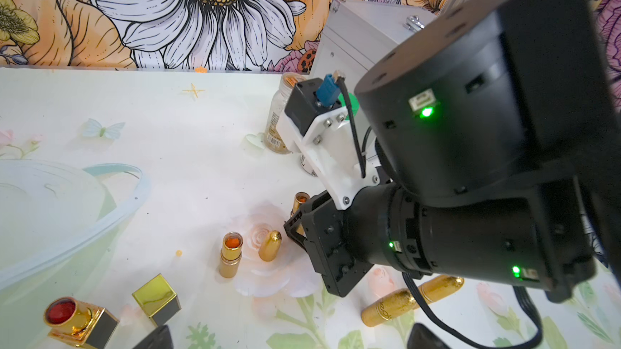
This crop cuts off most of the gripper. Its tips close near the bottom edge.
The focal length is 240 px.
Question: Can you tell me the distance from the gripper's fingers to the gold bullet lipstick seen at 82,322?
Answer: My estimate: 15.1 centimetres.

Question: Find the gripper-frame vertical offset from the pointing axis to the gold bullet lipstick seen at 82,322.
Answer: Shift 4.8 centimetres down.

